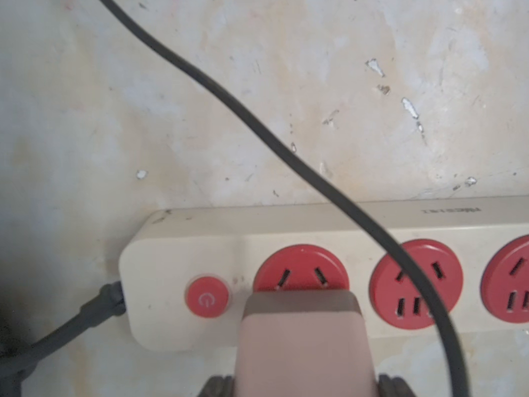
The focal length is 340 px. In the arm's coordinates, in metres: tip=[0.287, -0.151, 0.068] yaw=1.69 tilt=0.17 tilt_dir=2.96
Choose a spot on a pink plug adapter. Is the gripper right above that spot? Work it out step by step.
Pink plug adapter: at (304, 376)
Where the gripper would land: (294, 383)
Offset right in the picture ≈ 0.002 m
Offset up in the picture ≈ 0.011 m
Picture right, in the arm's axes = (cos(yaw), sin(yaw)) = (cos(1.69), sin(1.69)) = (-0.119, 0.993)
Picture up, in the arm's axes = (-sin(yaw), cos(yaw)) = (-0.993, -0.119)
Move = offset right × picture right + offset up × picture up = 0.002 × (-0.119, 0.993) + 0.011 × (-0.993, -0.119) = (-0.011, 0.001) m
New position = tip + move = (0.287, -0.151) + (-0.011, 0.001) = (0.276, -0.150) m
Distance to move = √((-0.011)² + 0.001²) = 0.011 m
Lined up (within 0.02 m)? 0.011 < 0.02, so yes
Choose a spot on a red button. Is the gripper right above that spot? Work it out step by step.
Red button: at (206, 298)
Where the gripper would land: (294, 383)
Offset right in the picture ≈ -0.030 m
Offset up in the picture ≈ 0.007 m
Picture right, in the arm's axes = (cos(yaw), sin(yaw)) = (cos(1.69), sin(1.69)) = (-0.119, 0.993)
Picture up, in the arm's axes = (-sin(yaw), cos(yaw)) = (-0.993, -0.119)
Move = offset right × picture right + offset up × picture up = -0.030 × (-0.119, 0.993) + 0.007 × (-0.993, -0.119) = (-0.003, -0.031) m
New position = tip + move = (0.287, -0.151) + (-0.003, -0.031) = (0.284, -0.182) m
Distance to move = √((-0.003)² + (-0.031)²) = 0.031 m
Lined up (within 0.02 m)? 0.031 ≥ 0.02, so no
